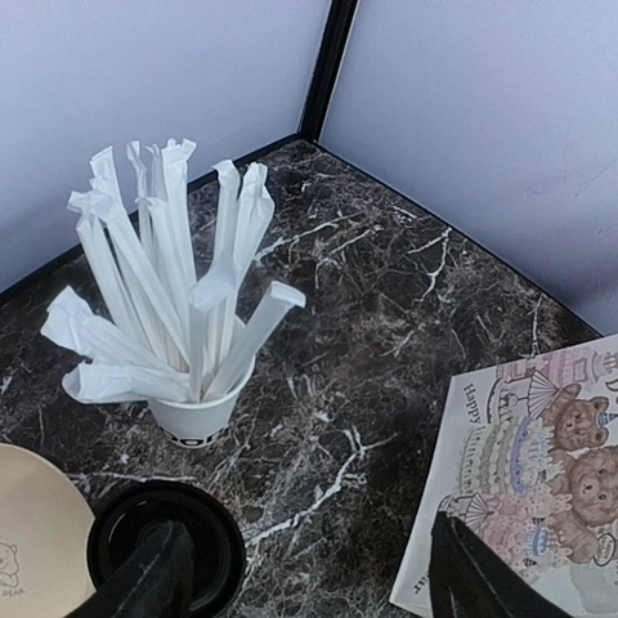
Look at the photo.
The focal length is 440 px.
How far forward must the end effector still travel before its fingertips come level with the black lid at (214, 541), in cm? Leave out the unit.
8.1

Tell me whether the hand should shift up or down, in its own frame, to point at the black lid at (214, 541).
down

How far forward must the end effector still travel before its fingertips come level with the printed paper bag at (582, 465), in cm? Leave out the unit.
12.3

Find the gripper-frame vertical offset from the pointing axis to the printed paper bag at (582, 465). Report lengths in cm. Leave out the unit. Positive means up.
-11.2

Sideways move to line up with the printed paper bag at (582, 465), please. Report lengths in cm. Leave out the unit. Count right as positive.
19.1

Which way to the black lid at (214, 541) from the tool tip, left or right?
left

